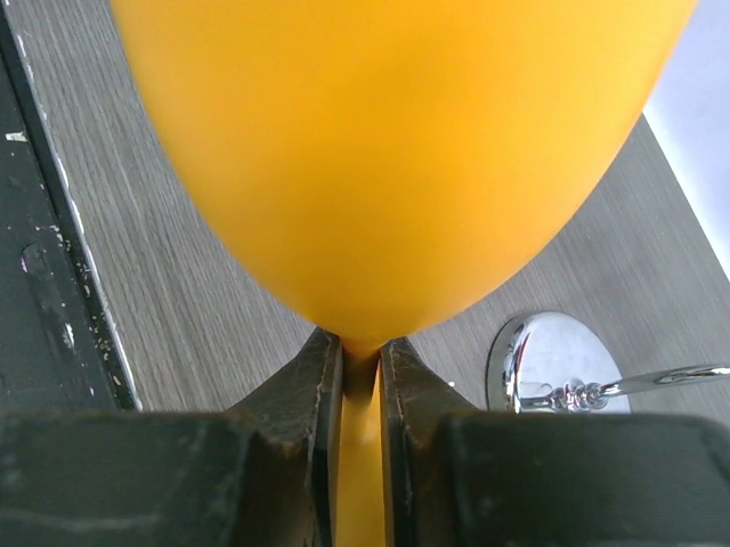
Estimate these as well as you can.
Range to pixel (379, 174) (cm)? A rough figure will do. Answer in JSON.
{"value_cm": 7}
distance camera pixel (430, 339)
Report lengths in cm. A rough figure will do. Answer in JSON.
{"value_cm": 35}
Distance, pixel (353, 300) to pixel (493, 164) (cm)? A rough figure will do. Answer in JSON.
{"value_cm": 3}
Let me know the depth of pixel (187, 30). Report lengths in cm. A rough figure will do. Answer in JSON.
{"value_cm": 7}
